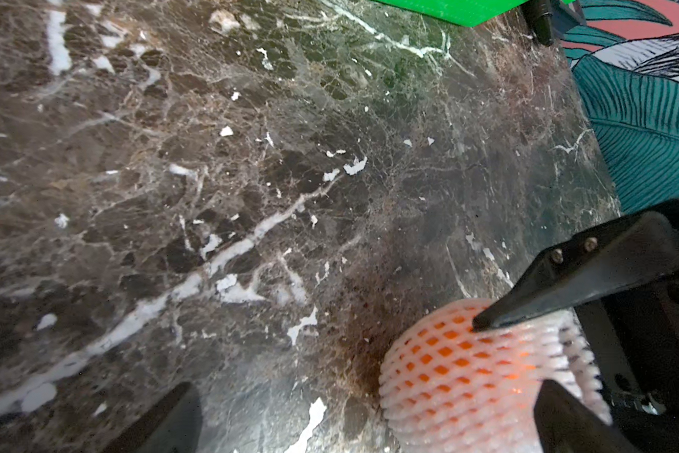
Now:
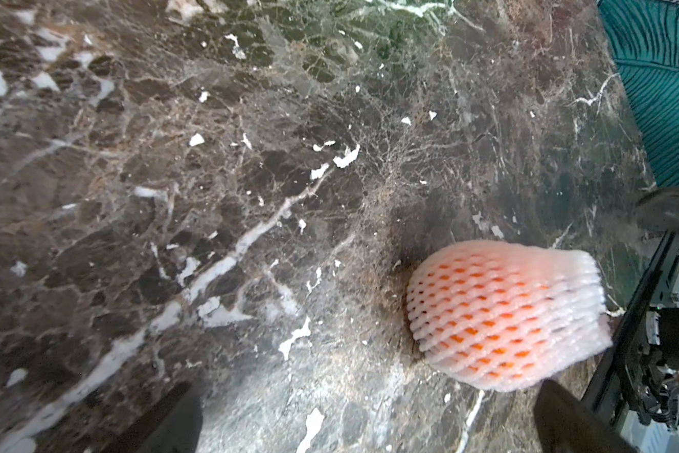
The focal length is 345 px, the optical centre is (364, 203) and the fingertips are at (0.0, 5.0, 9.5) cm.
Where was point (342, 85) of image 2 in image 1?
[353, 103]
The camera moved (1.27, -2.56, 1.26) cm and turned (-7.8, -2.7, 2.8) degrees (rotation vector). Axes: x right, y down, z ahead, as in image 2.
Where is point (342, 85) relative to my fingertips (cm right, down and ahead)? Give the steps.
Same point in image 1: (353, 103)
Lens distortion: small
Without the rotation = (353, 103) rotated by (7.8, 2.7, -2.8) degrees = (363, 50)
Parallax in y = 50 - 85 = -35 px
Pixels from centre = 50 - 203 = -153 px
Depth = (focal length × move down - pixels from centre × move ahead) / parallax = (345 × (-2.56) - (-153) × 1.26) / (-35) = (-883.2 - (-192.78)) / (-35) = -690.42 / (-35) = 19.7 cm
Right of the camera ≈ -1.2 cm
Down from the camera ≈ -6.3 cm
Offset = (right, down, depth) - fingertips = (-1.2, -6.3, 19.7) - (0.0, 5.0, 9.5) = (-1.2, -11.3, 10.2) cm
Between the fingers? no
